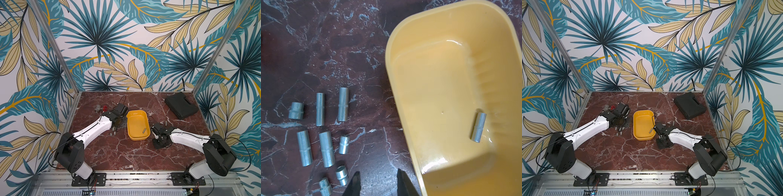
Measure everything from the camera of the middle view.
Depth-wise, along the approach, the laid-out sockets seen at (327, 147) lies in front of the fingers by 7.7 cm.
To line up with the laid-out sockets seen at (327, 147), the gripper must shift left.
